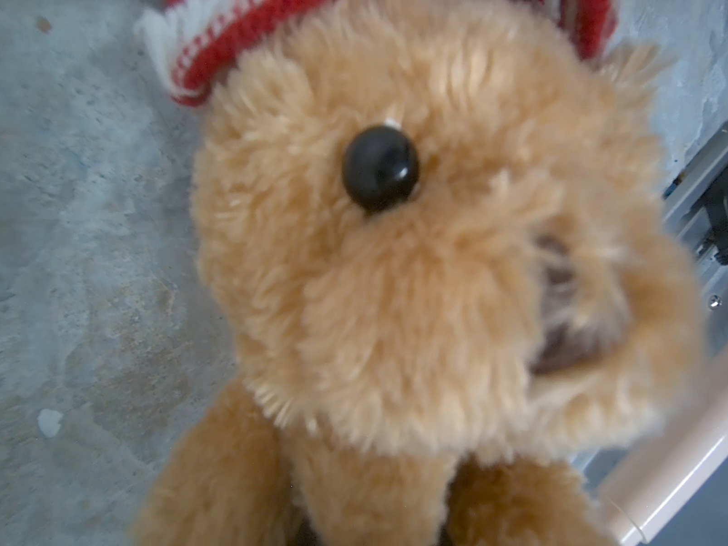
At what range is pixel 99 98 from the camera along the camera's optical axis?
0.338 feet

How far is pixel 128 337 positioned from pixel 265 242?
83 mm

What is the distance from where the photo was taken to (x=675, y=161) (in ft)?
0.66

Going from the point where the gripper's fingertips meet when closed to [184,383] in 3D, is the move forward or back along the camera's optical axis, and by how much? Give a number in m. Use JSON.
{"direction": "forward", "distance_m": 0.025}

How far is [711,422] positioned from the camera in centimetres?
18.0

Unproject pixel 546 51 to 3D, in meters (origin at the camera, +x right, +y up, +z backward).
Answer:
(0.036, 0.041, -0.062)

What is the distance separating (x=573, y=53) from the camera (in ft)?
0.21

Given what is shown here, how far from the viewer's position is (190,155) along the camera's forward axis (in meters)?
0.11

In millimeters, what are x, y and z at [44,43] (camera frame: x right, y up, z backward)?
(-97, 65, -98)

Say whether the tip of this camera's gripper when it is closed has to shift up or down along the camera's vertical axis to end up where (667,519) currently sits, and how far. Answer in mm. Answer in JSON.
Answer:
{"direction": "down", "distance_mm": 78}

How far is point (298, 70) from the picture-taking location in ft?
0.21

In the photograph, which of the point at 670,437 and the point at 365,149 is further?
the point at 670,437

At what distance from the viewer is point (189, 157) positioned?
4.40 inches

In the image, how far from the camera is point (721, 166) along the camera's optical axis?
0.21 metres

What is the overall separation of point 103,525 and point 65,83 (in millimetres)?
144

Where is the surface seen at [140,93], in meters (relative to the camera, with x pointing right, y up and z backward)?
(-0.074, 0.056, -0.106)

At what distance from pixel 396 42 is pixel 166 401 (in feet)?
0.43

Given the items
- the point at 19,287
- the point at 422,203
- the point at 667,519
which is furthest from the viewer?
the point at 667,519

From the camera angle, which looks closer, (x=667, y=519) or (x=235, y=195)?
(x=235, y=195)

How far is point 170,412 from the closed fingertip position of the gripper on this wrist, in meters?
0.08

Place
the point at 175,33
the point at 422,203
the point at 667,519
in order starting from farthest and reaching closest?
the point at 667,519, the point at 175,33, the point at 422,203

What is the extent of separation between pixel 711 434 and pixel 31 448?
33.7 cm

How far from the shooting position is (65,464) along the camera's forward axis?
0.11 meters

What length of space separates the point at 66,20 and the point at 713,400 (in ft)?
1.18

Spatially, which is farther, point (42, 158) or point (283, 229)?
point (42, 158)

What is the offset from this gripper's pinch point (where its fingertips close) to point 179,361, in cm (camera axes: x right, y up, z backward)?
(-7.1, 2.4, -2.4)

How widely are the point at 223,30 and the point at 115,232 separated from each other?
0.07 metres
